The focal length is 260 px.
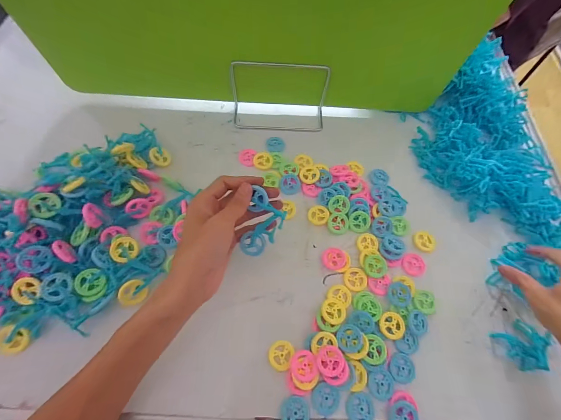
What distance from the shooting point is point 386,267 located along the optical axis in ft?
1.124

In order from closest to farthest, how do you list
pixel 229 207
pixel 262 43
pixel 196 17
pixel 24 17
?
pixel 229 207 < pixel 24 17 < pixel 196 17 < pixel 262 43

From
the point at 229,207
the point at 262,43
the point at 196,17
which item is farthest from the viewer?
the point at 262,43

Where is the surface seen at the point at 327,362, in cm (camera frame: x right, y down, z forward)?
(5.2, 16.6, 28.9)

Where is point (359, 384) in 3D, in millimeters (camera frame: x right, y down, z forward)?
(88, 193, 295)

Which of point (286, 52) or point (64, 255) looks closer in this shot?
point (64, 255)

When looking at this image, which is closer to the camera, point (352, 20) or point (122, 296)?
point (122, 296)

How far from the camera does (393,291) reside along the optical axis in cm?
33.4

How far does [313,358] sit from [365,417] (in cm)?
7.7

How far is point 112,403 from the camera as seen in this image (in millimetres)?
238

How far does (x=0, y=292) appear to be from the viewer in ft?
0.955

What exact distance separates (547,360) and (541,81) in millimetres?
1485

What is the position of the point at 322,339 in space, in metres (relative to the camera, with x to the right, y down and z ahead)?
(0.048, 0.148, 0.304)

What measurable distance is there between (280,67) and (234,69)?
0.068m

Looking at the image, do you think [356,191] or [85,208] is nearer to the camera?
[85,208]

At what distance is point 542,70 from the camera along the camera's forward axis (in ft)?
3.925

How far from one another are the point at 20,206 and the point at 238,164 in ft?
0.844

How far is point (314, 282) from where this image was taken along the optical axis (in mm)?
341

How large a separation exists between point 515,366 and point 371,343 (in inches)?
6.91

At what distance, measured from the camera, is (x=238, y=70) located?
38.9cm

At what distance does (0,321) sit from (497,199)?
0.646 metres

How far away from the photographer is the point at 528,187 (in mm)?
358

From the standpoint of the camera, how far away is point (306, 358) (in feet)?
0.966
